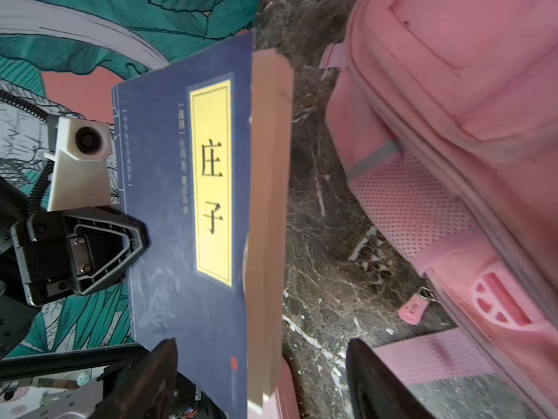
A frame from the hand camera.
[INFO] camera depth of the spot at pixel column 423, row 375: 160 millimetres
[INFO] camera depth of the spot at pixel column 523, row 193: 124 millimetres
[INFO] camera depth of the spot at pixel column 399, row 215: 176 millimetres
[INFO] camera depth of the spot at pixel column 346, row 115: 220 millimetres
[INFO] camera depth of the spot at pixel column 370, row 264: 217 millimetres
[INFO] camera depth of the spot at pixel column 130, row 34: 425 millimetres
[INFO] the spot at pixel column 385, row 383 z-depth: 62 millimetres
